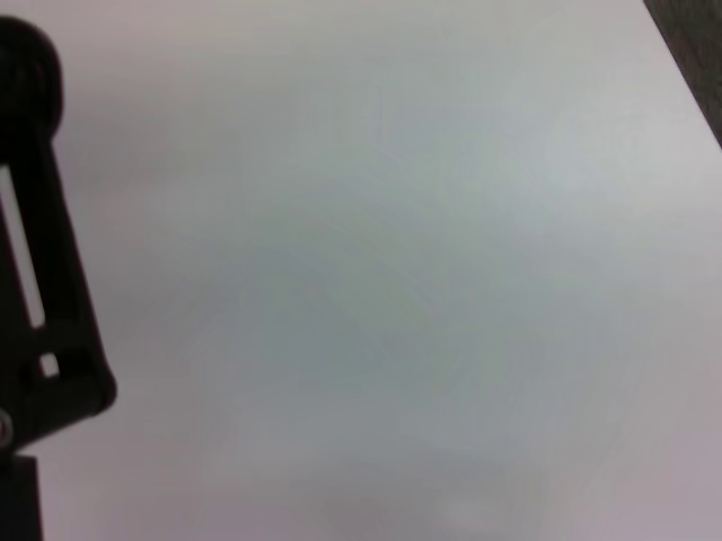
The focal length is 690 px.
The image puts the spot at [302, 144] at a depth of 243 millimeters.
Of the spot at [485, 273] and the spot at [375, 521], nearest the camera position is the spot at [375, 521].
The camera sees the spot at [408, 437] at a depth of 204 millimeters.
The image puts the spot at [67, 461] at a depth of 201 millimeters.
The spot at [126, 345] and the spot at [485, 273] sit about 116 millimeters from each other.
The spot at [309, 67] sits 256 millimeters from the camera.
